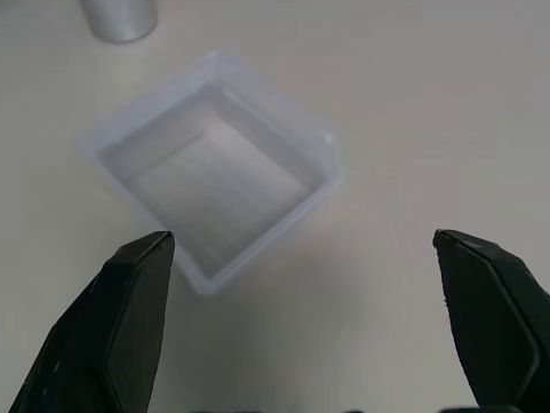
Input: Please tell me the depth of point column 329, row 156 as seen from the camera. (in cm) Number only.
Output: 27.5
Input: Any idea how far point column 351, row 199 is from point column 39, row 396, in cm? Number only.
Output: 21.3
Input: Which has the lower depth value, point column 361, row 372 or point column 127, row 207?
Output: point column 361, row 372
Input: Estimate the distance from the camera to point column 351, row 199. (in cm) Number only.
Output: 26.3
